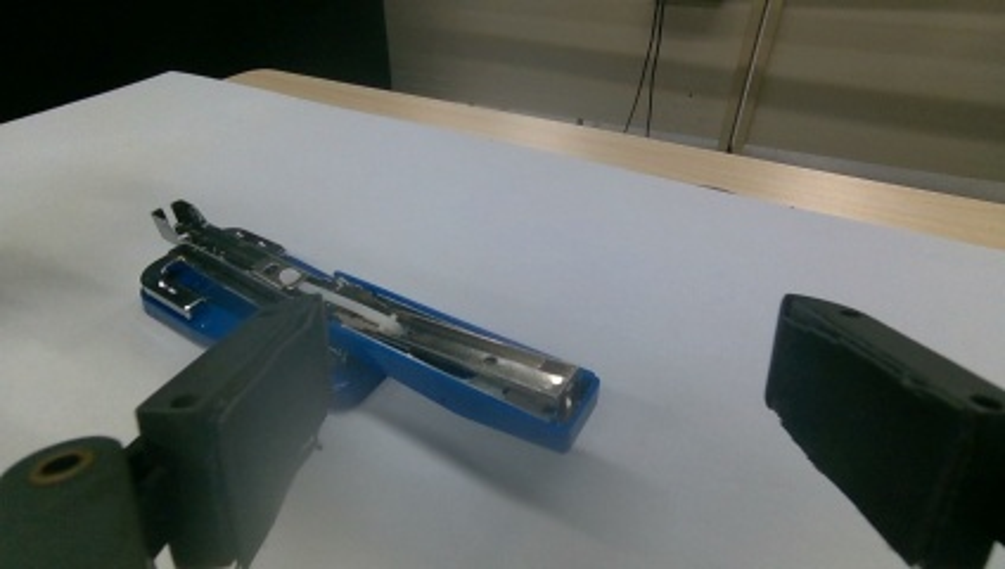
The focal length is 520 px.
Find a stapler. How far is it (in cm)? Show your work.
Location: (392, 344)
Opposite edges: (336, 394), (380, 290)
Size in the image = √((380 - 336)² + (394 - 290)²) = 113 px
Physical size ≈ 4.1 cm
Depth = focal length · physical size / size in the image = 520 · 4.1 / 113 = 18.9 cm
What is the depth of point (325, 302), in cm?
19.1
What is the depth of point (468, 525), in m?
0.15
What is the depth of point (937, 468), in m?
0.06
